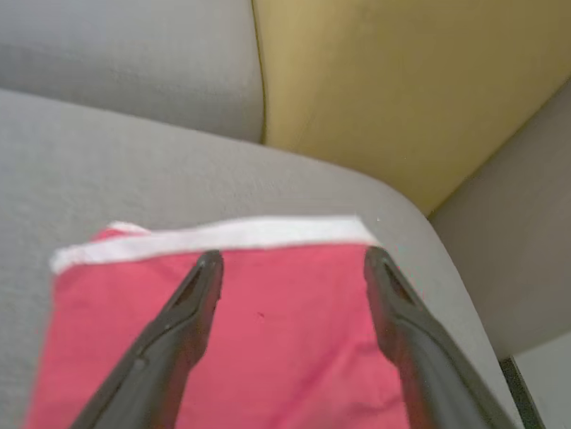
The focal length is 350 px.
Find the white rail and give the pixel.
Not in frame

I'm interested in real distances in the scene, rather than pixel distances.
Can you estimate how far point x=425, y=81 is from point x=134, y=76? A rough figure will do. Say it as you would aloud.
Three hundred thirty-three millimetres

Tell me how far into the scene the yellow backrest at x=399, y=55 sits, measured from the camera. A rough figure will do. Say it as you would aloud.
Three hundred sixty-six millimetres

